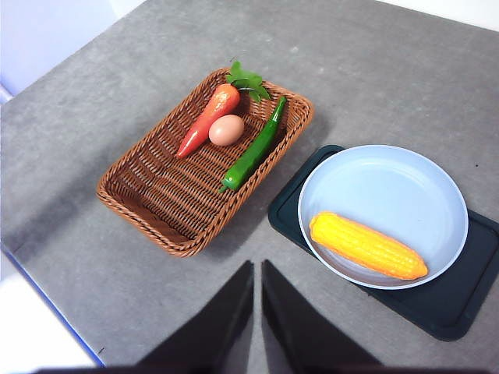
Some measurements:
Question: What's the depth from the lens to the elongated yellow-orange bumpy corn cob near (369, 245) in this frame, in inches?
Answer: 15.7

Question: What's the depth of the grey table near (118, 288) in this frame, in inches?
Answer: 18.5

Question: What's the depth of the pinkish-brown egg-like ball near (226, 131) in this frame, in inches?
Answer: 20.7

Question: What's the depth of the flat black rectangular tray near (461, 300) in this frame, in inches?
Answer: 15.5

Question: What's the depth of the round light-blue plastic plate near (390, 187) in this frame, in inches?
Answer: 18.7

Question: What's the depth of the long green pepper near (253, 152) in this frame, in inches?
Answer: 20.1

